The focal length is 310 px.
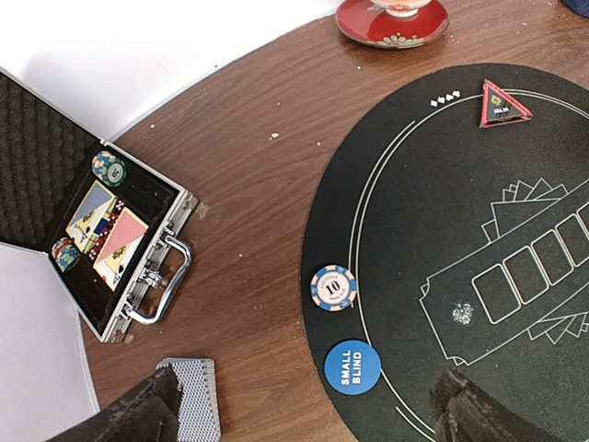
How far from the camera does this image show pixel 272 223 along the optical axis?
0.31m

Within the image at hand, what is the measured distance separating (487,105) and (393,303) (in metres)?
0.24

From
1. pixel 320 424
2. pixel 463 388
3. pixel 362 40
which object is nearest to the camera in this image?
pixel 463 388

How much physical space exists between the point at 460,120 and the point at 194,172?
0.32 m

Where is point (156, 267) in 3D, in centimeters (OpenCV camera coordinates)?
(-16.5, 4.2, 32.5)

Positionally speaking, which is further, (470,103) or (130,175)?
(130,175)

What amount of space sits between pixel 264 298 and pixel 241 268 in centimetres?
4.0

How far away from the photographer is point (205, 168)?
359 mm

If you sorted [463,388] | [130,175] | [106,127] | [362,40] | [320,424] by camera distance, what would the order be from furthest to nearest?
[106,127] > [130,175] > [362,40] > [320,424] > [463,388]

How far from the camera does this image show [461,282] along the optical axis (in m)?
0.24

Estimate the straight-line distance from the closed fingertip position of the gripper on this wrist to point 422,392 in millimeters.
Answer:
187

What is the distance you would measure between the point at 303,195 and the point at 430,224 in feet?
0.42

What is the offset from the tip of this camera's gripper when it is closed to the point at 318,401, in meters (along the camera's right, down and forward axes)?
(0.014, 0.100, 0.155)

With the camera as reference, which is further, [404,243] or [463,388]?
[404,243]

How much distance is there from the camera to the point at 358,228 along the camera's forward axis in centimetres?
28.5

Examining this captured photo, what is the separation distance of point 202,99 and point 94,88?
18.4 cm

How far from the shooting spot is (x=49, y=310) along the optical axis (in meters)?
0.37

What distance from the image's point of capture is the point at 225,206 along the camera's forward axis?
334 millimetres

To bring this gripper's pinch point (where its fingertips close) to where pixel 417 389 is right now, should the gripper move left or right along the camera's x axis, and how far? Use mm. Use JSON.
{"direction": "right", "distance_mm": 97}

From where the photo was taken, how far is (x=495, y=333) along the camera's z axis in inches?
8.76

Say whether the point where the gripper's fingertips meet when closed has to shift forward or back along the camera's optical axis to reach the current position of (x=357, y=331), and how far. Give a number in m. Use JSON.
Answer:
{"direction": "forward", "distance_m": 0.164}

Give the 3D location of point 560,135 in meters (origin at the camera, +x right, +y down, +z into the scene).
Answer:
(0.288, -0.105, 0.251)

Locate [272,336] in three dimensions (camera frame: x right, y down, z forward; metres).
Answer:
(-0.027, 0.099, 0.278)

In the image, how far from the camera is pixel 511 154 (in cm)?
26.3

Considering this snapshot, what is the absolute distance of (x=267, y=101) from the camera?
1.201 feet

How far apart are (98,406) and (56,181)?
32.0 centimetres

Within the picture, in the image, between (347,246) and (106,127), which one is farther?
(106,127)
